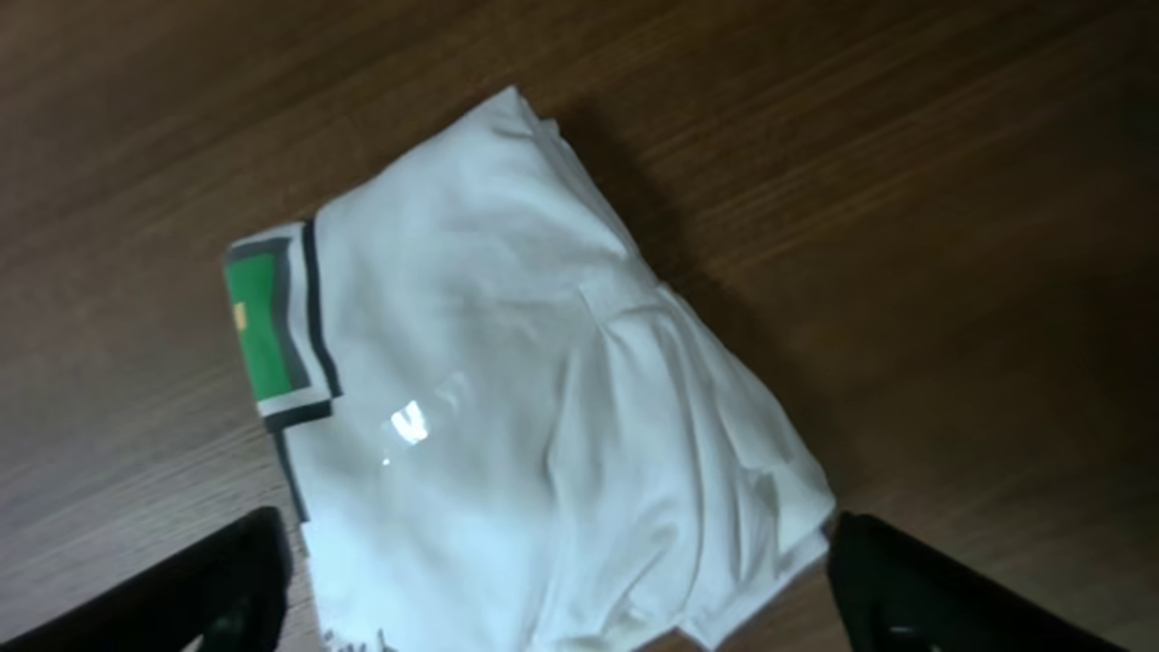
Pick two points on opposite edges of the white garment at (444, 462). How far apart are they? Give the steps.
Actual size: about 15.3 cm
Endpoints: (306, 542), (696, 318)
Size in pixels = sqrt((696 - 306)^2 + (542 - 318)^2) = 450 px
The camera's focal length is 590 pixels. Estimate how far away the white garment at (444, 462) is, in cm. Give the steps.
Distance from the camera = focal length * actual size / size in pixels = 590 * 15.3 / 450 = 20.1 cm
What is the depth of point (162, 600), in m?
0.07
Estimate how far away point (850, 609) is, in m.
0.09
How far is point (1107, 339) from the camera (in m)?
0.19
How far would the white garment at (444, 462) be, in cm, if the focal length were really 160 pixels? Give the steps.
Distance from the camera = focal length * actual size / size in pixels = 160 * 15.3 / 450 = 5.4 cm
